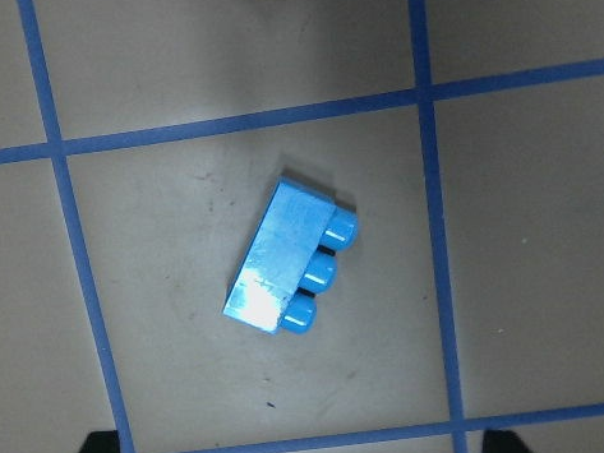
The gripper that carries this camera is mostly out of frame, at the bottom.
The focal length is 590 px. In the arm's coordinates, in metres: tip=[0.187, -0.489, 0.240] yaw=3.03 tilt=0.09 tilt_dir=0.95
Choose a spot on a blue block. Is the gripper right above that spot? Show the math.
Blue block: at (302, 220)
Going straight down, the gripper lands at: (295, 256)
Error right in the picture ≈ 0.004 m
Error up in the picture ≈ 0.023 m
Picture right, in the arm's axes = (cos(yaw), sin(yaw)) = (cos(3.03), sin(3.03)) = (-0.994, 0.111)
Picture up, in the arm's axes = (-sin(yaw), cos(yaw)) = (-0.111, -0.994)
Move = error right · picture right + error up · picture up = 0.004 · (-0.994, 0.111) + 0.023 · (-0.111, -0.994) = (-0.007, -0.022) m
Goal = tip + move = (0.187, -0.489) + (-0.007, -0.022) = (0.180, -0.511) m
Length of the move = √((-0.007)² + (-0.022)²) = 0.023 m
Lined up (within 0.02 m)? 0.023 ≥ 0.02, so no
